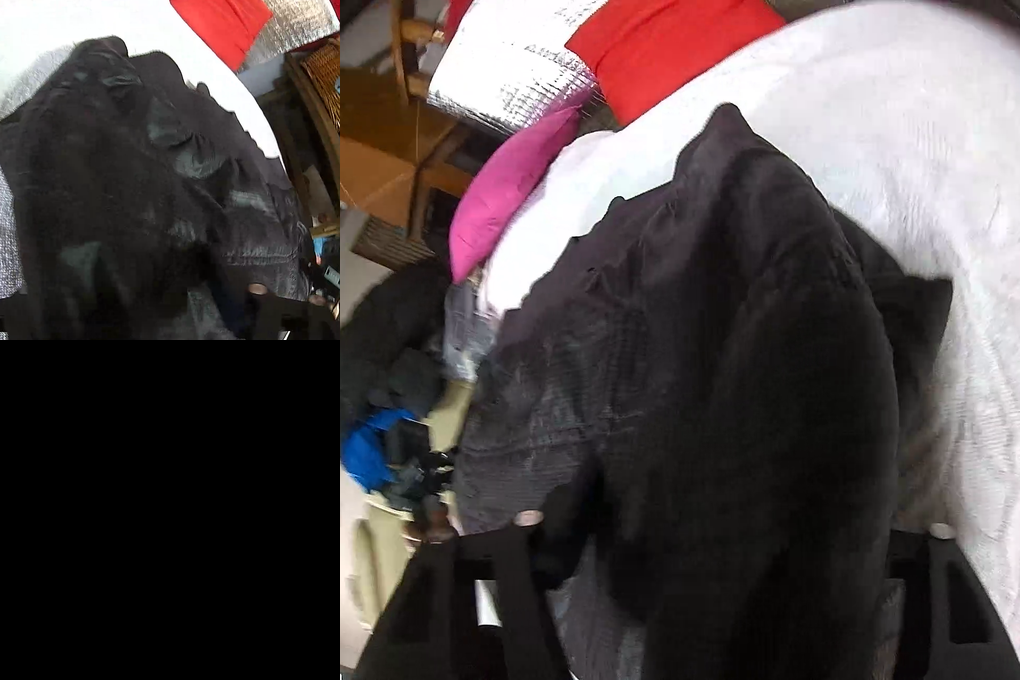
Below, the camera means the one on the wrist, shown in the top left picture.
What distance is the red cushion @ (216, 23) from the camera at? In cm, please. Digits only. 57.9
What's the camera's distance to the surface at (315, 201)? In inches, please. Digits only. 36.1
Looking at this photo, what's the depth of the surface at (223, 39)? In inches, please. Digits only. 24.4
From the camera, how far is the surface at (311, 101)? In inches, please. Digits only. 30.6
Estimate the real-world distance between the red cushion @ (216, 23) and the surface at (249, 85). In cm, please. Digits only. 58.4
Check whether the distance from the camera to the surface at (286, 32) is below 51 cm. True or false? false
